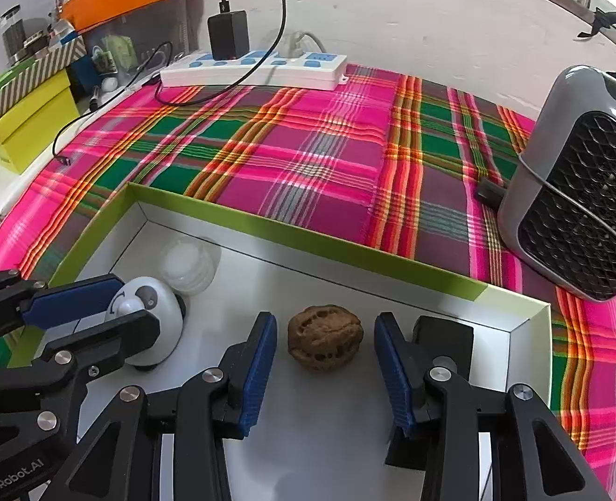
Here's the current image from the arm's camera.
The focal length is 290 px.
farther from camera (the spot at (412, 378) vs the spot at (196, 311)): The spot at (196, 311)
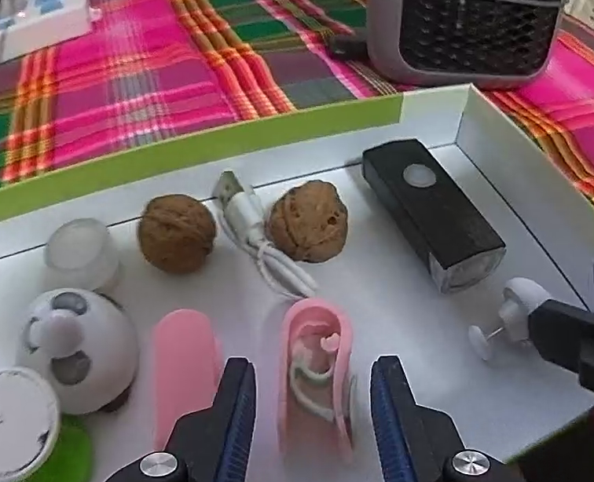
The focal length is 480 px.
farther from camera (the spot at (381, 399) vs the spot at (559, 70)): The spot at (559, 70)
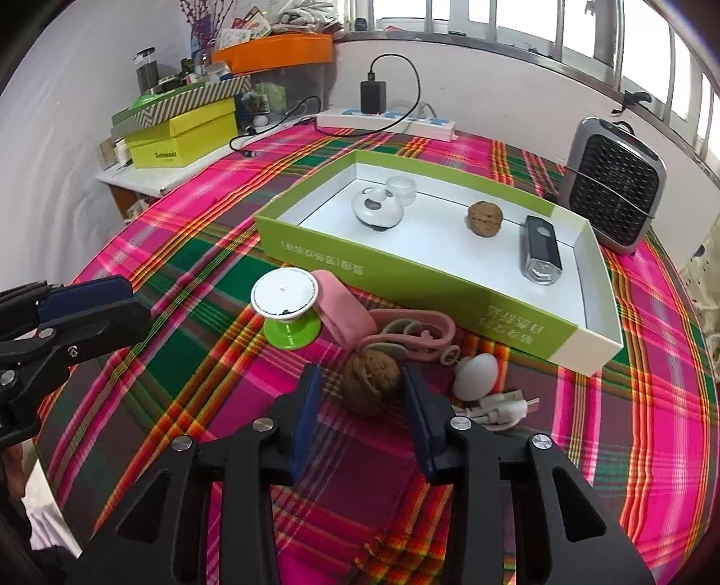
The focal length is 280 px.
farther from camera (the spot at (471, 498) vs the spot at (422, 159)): The spot at (422, 159)
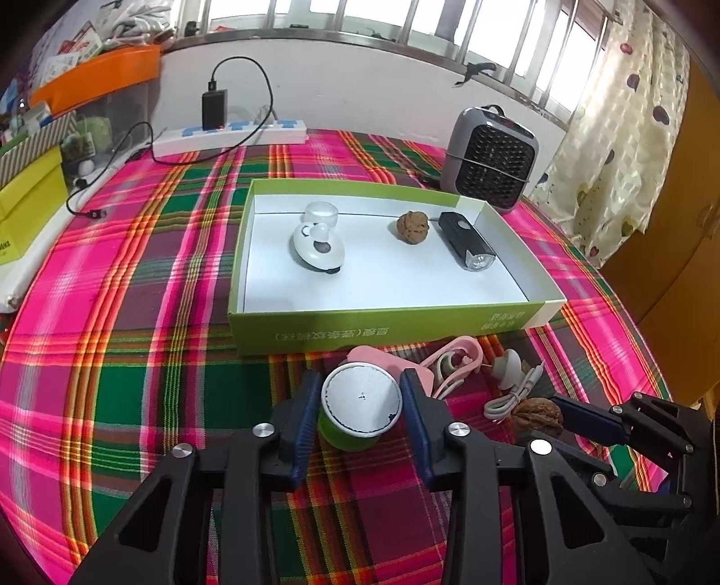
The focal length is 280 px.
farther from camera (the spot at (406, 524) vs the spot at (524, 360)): The spot at (524, 360)
